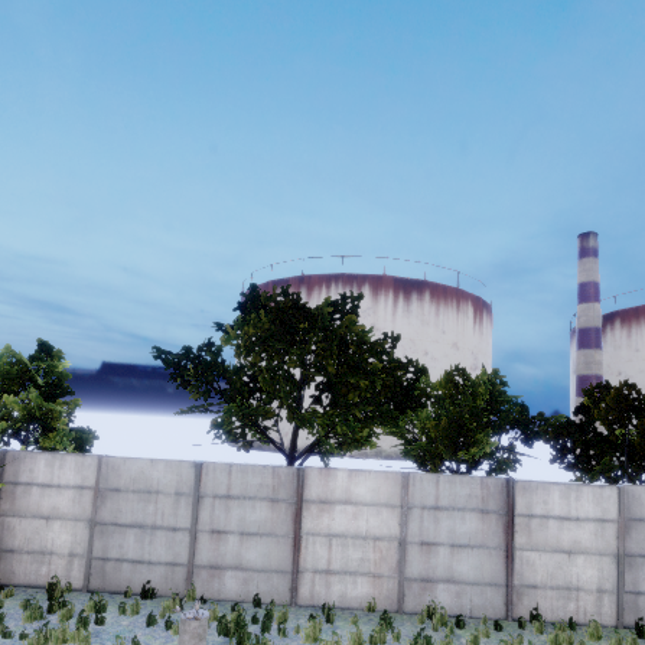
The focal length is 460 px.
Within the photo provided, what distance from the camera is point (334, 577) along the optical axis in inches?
472

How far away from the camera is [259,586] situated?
12.1m

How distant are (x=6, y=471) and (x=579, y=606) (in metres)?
16.4

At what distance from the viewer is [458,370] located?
1872 centimetres

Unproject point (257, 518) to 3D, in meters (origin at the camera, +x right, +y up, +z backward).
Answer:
(-1.76, -5.51, -12.49)

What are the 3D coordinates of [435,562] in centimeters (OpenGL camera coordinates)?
(309, -658, -1176)

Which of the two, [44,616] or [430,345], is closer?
[44,616]

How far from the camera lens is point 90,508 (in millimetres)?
13197

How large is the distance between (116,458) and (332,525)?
6429 millimetres

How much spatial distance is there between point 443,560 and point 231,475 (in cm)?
630

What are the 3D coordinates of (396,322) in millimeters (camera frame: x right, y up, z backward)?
(12690, -484, -77271)

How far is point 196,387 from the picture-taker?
51.6 feet

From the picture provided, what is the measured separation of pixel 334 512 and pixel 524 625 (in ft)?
18.5

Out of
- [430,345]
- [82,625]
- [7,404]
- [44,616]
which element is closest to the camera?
[82,625]

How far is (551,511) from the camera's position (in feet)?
37.9

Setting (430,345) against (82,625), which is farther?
(430,345)

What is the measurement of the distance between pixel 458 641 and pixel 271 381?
896 cm

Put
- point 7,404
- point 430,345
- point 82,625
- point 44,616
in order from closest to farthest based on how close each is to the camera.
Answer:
point 82,625 < point 44,616 < point 7,404 < point 430,345

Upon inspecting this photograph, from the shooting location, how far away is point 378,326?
76816 mm

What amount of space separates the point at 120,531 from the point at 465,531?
9595 mm

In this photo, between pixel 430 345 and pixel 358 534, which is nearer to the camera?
pixel 358 534

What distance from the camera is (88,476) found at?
44.0 ft

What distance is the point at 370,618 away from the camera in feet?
36.9
